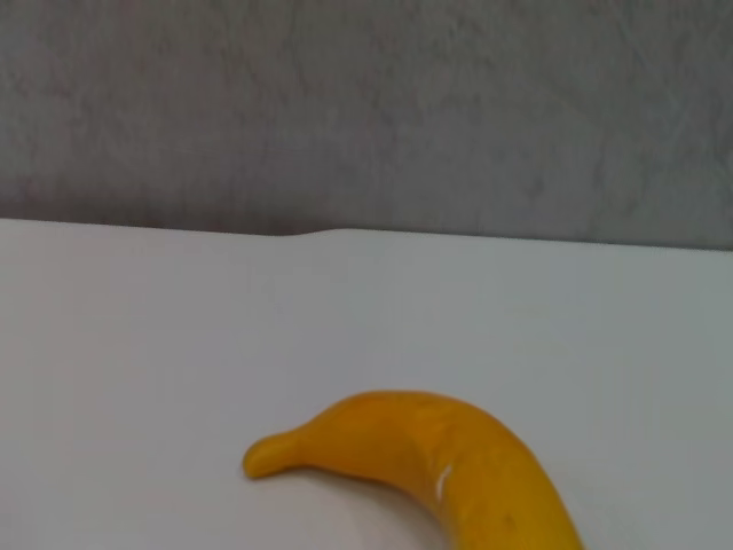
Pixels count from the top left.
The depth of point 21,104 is 0.563 metres.
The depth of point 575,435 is 0.367 metres.
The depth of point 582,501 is 0.332 metres.
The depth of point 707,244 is 0.500 metres.
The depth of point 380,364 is 0.412 metres.
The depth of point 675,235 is 0.500 metres.
